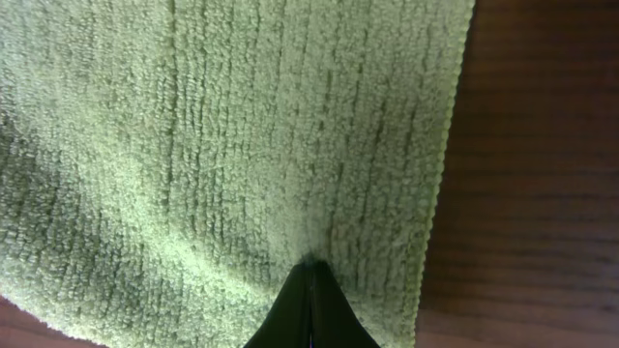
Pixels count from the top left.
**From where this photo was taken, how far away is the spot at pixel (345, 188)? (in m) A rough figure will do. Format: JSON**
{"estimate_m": 0.09}

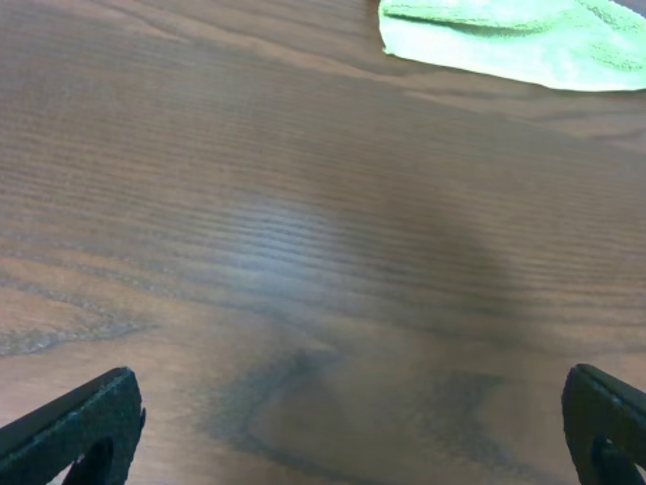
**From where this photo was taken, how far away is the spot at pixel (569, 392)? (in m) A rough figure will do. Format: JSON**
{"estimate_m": 0.09}

